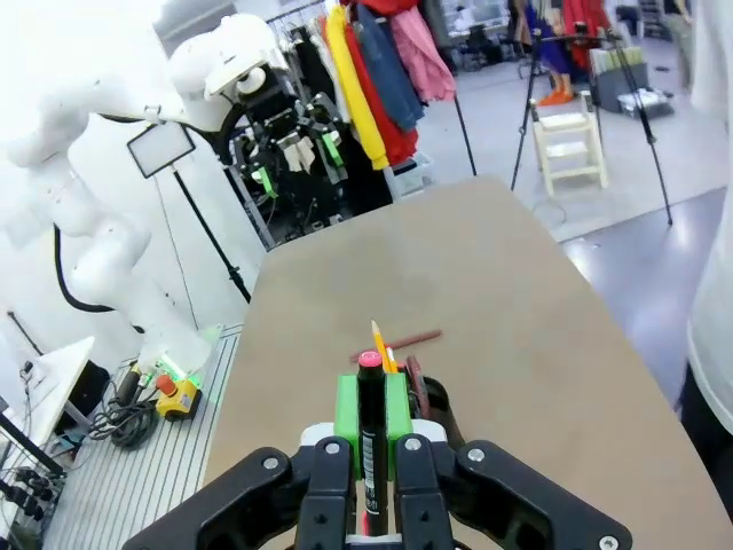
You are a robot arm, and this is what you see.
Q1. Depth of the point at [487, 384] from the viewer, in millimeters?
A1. The camera is 494 millimeters from the point at [487, 384].

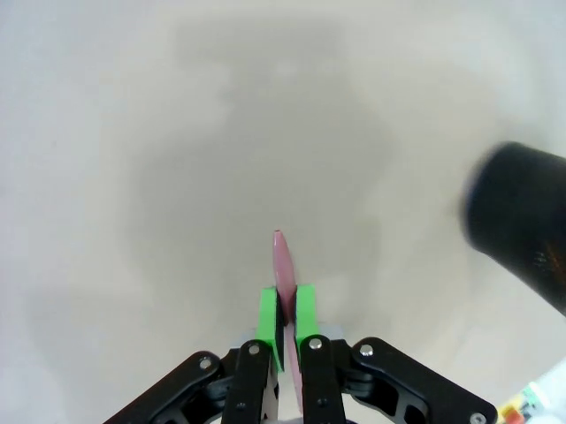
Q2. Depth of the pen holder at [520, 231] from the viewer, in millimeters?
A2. The camera is 137 millimeters from the pen holder at [520, 231].

